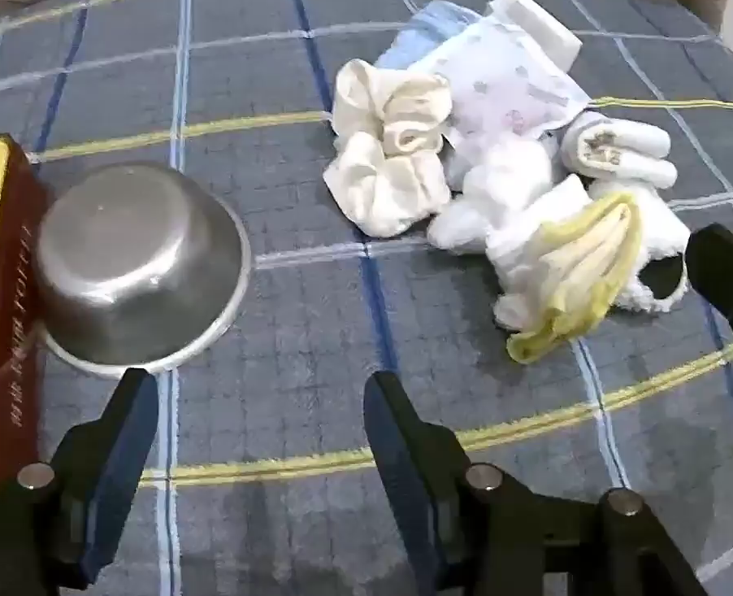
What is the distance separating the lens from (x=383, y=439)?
0.352 ft

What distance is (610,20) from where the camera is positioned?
433 millimetres

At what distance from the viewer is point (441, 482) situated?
0.273 feet

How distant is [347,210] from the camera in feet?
0.884

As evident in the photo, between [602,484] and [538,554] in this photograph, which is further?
[602,484]

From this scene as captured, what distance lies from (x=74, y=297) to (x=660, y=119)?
44.3cm

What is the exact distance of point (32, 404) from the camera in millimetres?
196

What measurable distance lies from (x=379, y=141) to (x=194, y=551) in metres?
0.225

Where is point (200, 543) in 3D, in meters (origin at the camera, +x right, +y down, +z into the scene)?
(-0.064, 0.105, 0.183)

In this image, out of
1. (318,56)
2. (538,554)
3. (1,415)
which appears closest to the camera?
(538,554)

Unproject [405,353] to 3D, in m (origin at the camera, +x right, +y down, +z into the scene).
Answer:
(0.019, 0.026, 0.236)

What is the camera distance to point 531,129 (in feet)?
0.890

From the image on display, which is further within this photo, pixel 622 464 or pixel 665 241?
pixel 665 241

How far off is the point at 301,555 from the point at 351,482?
3.8cm

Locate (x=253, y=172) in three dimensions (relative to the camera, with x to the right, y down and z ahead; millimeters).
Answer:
(-67, -75, 286)

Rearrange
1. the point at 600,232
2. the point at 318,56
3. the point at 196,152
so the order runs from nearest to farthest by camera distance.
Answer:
1. the point at 600,232
2. the point at 196,152
3. the point at 318,56

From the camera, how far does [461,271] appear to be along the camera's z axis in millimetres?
261

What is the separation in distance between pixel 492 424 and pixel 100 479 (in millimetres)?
183

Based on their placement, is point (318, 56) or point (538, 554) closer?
point (538, 554)

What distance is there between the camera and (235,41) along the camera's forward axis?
352mm

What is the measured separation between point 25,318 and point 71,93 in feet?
0.686

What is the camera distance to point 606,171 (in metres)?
0.238
